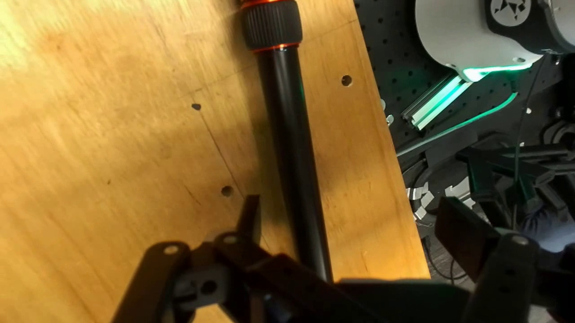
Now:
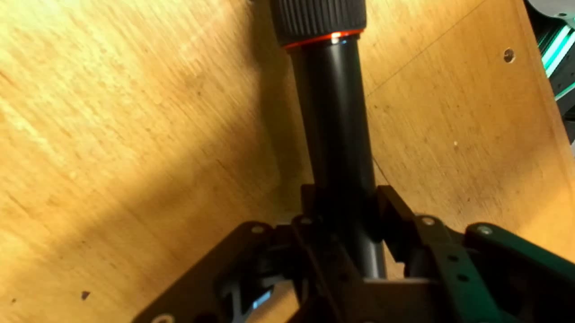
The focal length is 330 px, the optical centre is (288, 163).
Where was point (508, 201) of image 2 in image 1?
[336, 200]
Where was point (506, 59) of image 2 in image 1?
[343, 83]
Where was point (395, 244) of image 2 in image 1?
on the gripper
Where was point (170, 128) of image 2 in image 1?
[26, 68]
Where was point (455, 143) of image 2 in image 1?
hidden
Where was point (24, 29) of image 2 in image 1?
out of view
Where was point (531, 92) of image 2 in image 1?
[366, 115]
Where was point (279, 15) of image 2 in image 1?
moved
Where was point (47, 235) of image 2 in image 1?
out of view
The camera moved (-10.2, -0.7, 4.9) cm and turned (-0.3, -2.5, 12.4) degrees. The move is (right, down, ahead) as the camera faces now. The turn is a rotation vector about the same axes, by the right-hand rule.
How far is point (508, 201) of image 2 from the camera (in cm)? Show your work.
In image 1: (336, 200)
Lens distortion: small
With the camera's turn undone = (336, 200) rotated by (0.3, 2.5, -12.4) degrees = (357, 186)
Shift in x = 357 - 508 = -151 px
Pixels from centre = 357 - 288 = 69 px
Depth = (focal length × move right - pixels from centre × move ahead) / shift = (330 × (-10.2) - 69 × 4.9) / (-151) = (-3366 - 338.1) / (-151) = -3704.1 / (-151) = 24.5 cm
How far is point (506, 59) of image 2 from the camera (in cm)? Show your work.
In image 1: (343, 83)
Lens distortion: small
With the camera's turn undone = (343, 83) rotated by (0.3, 2.5, -12.4) degrees = (339, 69)
Shift in x = 339 - 506 = -167 px
Pixels from centre = 339 - 288 = 51 px
Depth = (focal length × move right - pixels from centre × move ahead) / shift = (330 × (-10.2) - 51 × 4.9) / (-167) = (-3366 - 249.9) / (-167) = -3615.9 / (-167) = 21.7 cm
